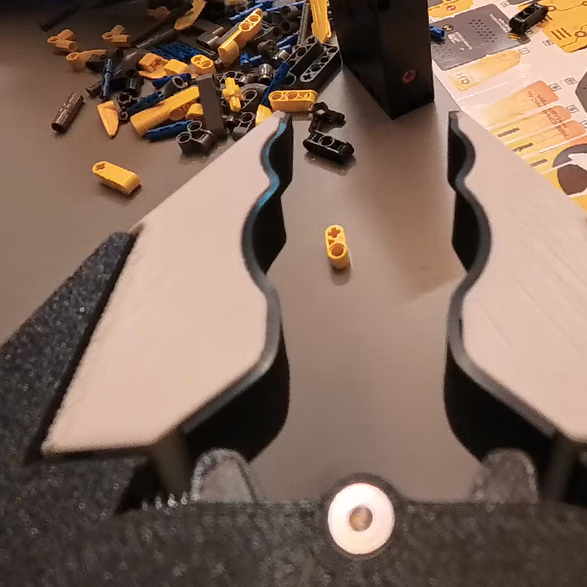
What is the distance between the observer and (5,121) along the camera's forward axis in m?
0.311

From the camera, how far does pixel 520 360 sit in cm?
7.2

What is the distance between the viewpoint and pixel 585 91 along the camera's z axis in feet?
0.735

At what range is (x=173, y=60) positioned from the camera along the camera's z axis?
29.4 centimetres

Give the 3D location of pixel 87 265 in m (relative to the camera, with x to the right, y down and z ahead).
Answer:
(-0.032, -0.006, 0.094)

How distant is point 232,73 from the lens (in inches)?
10.95

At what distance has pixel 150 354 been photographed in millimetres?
80

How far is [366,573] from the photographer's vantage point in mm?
57

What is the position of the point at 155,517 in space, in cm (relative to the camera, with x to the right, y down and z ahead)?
(-1.3, 2.0, 6.3)

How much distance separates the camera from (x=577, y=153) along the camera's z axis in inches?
8.23

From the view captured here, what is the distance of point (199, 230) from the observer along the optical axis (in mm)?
98
